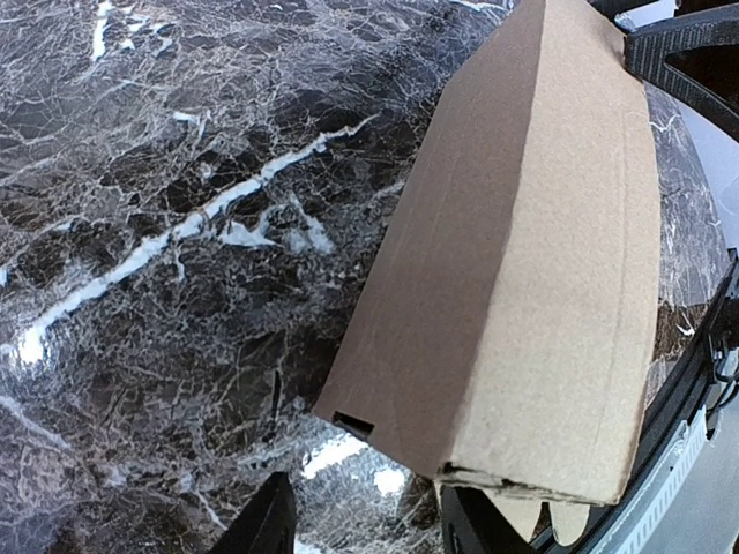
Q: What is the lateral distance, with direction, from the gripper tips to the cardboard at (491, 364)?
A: right 2.0 centimeters
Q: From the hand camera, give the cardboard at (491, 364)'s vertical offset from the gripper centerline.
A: up 4.7 centimeters
